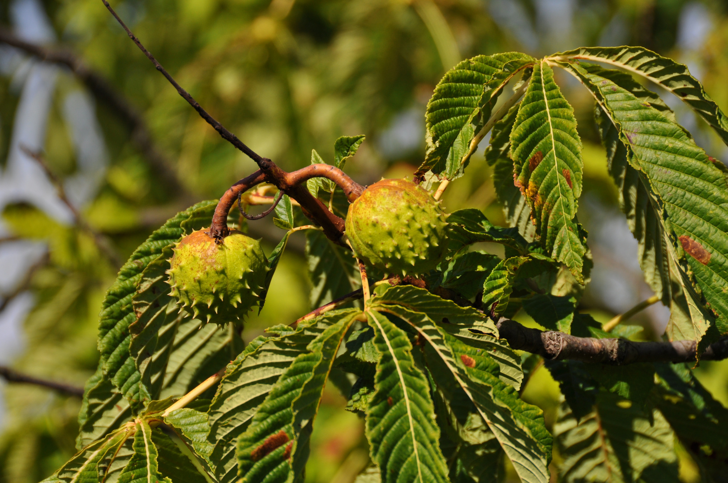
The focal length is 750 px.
**Question:** Can you tell how far the spiky green husk at (217, 276) is from the camera? Roughly is fine. Say it as you would aloud.
**Answer:** Thirty-eight centimetres.

**Question:** Find the depth of the green leaf at (550, 166). Roughly is fine. Say it as you would aloud.
**Answer:** Thirty-eight centimetres.

**Question:** As seen in the photo, which lies farther from the camera: the spot at pixel (567, 157) or the spot at pixel (152, 249)?
**Answer:** The spot at pixel (152, 249).

**Question:** How far away from the viewer does the reddish brown stem at (329, 175) sit? Roughly is fine. Say it as you would aloud.
**Answer:** Thirty-nine centimetres.

**Question:** What is the Euclidean distance between the green leaf at (550, 166) and the spiky green husk at (217, 276)? Roughly is fine. Say it as you would aloud.
**Answer:** Eighteen centimetres.

